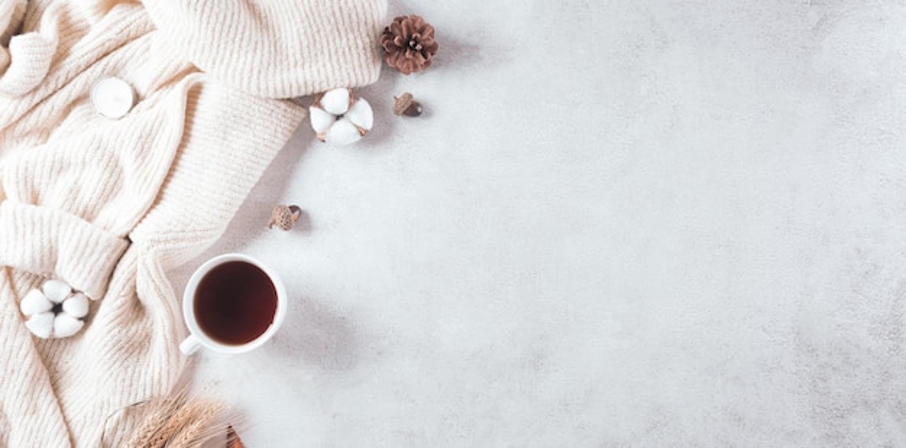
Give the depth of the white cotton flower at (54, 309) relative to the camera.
90.6 cm.

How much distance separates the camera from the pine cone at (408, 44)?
The camera is 92.3 cm from the pine cone at (408, 44).

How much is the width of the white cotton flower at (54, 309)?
Approximately 5.8 cm.

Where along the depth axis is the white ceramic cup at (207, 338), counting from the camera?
Roughly 88.4 cm from the viewpoint.

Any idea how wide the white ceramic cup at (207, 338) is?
Best guess: 8.2 cm.

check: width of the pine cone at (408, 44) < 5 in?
yes

